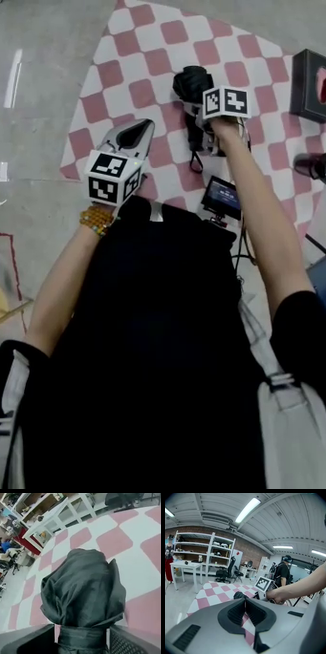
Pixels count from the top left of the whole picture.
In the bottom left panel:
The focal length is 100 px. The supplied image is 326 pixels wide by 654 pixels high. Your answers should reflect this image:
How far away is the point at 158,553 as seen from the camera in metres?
0.136

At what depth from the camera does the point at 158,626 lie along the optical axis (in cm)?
9.0

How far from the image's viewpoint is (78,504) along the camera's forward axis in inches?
102.21

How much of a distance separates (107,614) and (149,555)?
0.443ft

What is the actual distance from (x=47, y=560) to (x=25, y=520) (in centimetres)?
375.0

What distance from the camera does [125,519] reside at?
0.224 m

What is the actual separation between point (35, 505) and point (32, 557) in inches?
62.36

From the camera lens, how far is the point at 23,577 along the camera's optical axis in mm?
2860

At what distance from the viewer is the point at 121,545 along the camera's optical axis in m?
0.189

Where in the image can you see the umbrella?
(82, 589)

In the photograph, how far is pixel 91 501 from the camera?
2.132 meters

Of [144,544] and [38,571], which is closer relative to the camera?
[144,544]

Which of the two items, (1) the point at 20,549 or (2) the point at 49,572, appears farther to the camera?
(1) the point at 20,549

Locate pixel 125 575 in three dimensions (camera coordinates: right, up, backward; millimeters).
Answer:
(74, -3, -151)

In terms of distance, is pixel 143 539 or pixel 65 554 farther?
pixel 65 554

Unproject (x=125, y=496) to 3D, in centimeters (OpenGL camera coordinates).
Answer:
(61.0, 106.5, -106.3)

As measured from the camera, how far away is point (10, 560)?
314.0 centimetres

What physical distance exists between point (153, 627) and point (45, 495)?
112.16 inches
